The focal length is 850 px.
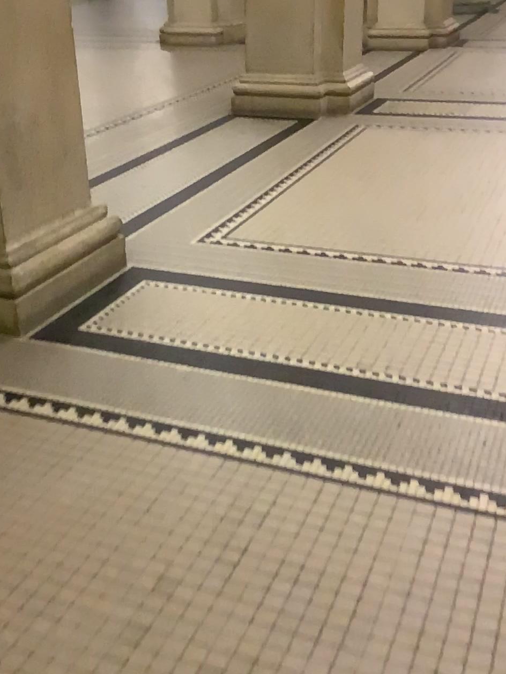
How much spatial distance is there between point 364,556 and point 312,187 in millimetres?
2912

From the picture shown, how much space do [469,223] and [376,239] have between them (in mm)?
483

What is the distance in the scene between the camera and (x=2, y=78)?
2.67 m

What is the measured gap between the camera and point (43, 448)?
2265 mm

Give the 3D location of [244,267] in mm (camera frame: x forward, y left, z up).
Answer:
(3460, 36, 283)

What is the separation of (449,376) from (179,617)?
1225 millimetres

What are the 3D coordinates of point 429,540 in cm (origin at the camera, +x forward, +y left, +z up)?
(189, -38, -44)

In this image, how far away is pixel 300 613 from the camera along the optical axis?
1.71 meters

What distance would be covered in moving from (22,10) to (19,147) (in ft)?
1.45

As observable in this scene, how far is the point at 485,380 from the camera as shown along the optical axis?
2.54 metres

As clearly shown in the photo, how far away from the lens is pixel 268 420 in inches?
93.2

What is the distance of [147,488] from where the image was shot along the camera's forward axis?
6.84ft

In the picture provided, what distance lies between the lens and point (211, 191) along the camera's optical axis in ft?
14.6

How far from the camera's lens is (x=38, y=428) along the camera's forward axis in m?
2.36

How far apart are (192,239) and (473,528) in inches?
86.3

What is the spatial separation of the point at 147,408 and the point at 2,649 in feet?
3.01

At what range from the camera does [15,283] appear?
283 centimetres

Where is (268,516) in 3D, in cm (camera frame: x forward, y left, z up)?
(198, -3, -41)
